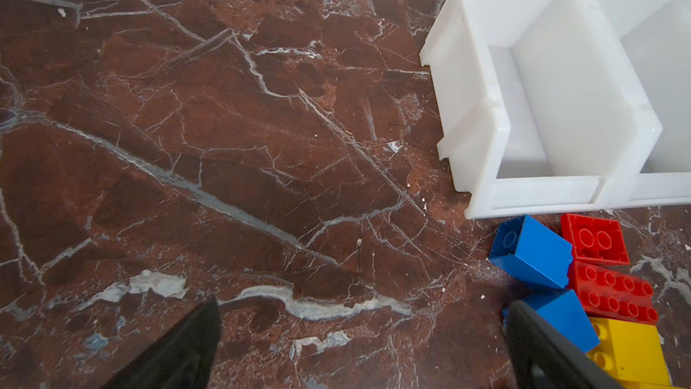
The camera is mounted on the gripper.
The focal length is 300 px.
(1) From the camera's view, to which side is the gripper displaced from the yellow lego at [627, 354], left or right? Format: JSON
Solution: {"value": "left"}
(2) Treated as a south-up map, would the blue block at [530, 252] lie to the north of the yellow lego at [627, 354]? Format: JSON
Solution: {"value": "no"}
